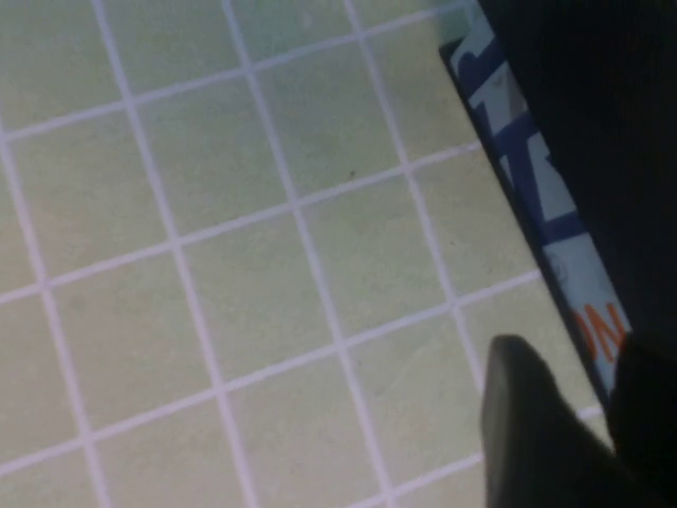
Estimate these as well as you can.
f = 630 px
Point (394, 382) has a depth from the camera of 206 millimetres.
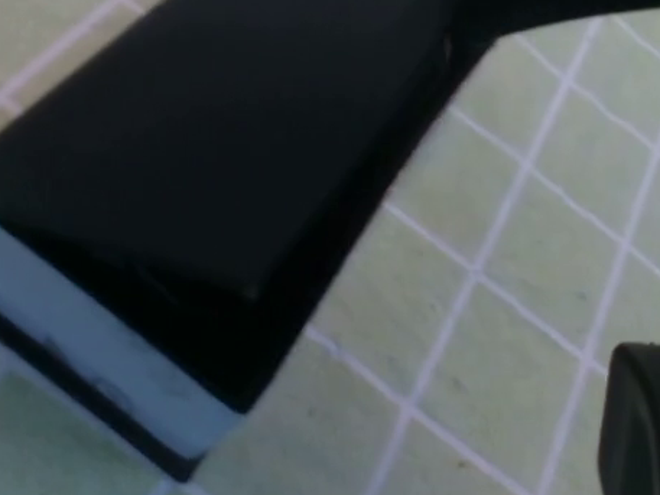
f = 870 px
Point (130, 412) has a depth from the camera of 183 millimetres.
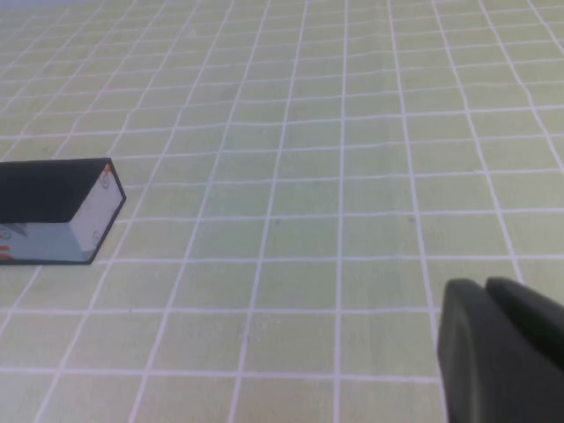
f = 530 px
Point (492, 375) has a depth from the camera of 77 millimetres.
